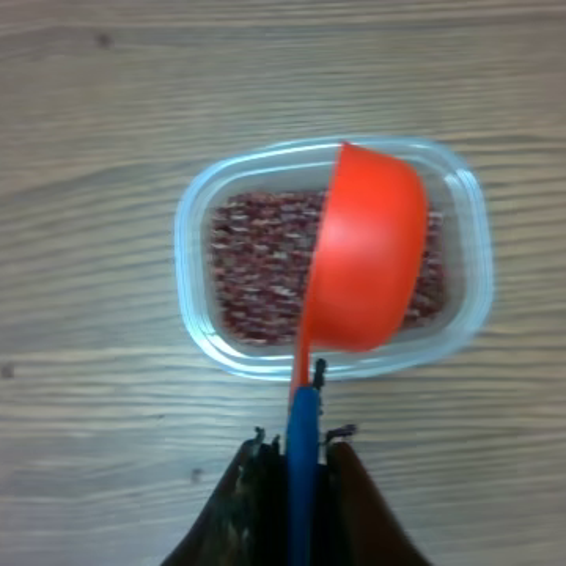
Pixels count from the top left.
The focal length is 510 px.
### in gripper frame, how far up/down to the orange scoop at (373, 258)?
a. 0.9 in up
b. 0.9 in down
a

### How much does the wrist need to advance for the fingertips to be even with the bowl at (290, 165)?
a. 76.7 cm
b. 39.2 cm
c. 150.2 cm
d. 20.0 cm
d

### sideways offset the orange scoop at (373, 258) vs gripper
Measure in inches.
0.6 in right

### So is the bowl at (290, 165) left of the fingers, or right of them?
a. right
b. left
b

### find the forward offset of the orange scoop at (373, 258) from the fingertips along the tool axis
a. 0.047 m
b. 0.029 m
a

